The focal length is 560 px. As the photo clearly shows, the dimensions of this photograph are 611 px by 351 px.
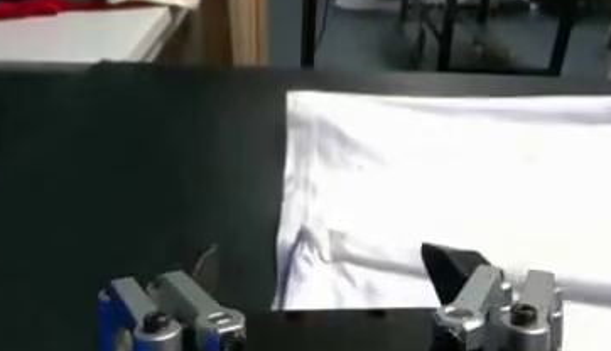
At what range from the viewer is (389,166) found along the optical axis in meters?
0.39

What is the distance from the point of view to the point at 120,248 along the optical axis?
31.3 cm

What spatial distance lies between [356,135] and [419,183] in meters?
0.07

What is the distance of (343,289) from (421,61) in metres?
2.63

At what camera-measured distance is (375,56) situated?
2.82m

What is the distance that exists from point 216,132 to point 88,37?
0.28 meters

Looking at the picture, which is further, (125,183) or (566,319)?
(125,183)

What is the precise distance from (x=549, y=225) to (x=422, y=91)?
19.3 cm

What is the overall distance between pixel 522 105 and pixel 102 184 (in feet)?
1.10

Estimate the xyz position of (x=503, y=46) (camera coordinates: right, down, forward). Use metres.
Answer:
(1.084, -0.706, 2.981)

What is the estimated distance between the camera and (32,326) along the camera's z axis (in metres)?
0.27

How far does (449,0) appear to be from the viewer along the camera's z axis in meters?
2.22

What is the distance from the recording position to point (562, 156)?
407 millimetres

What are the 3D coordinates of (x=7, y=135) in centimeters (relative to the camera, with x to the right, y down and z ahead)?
(-22.6, -3.0, 41.6)

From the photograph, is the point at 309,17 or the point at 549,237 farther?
the point at 309,17

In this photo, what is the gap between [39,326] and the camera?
0.27 meters

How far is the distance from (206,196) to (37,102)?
21.1cm

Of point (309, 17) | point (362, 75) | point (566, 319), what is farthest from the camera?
point (309, 17)

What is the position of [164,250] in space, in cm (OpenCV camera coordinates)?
(-7.8, 4.1, 31.2)

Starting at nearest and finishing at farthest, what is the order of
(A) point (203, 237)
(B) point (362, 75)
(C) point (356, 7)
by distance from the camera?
(A) point (203, 237)
(B) point (362, 75)
(C) point (356, 7)

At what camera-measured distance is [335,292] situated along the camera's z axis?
0.948ft

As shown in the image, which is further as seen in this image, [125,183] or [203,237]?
[125,183]

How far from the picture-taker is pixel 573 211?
13.81 inches
